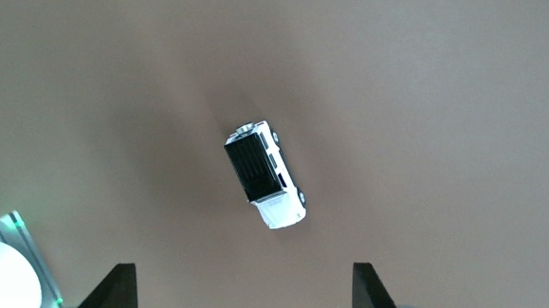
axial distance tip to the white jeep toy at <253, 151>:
239 millimeters
